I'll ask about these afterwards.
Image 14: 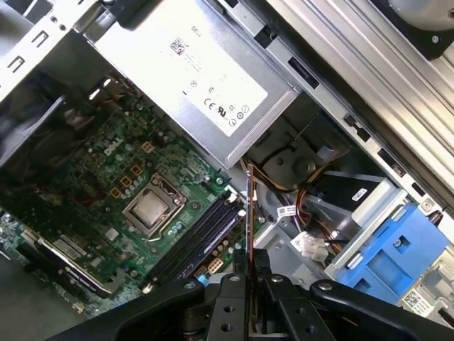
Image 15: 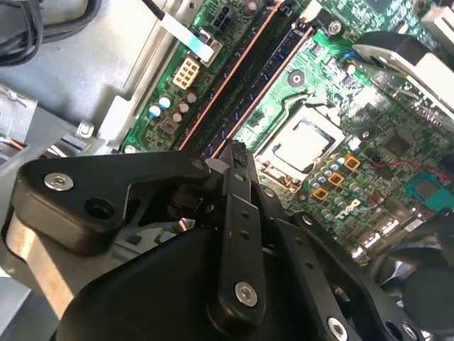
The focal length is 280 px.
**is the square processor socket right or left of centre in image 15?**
Right.

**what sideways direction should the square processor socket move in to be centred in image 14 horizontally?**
Right.

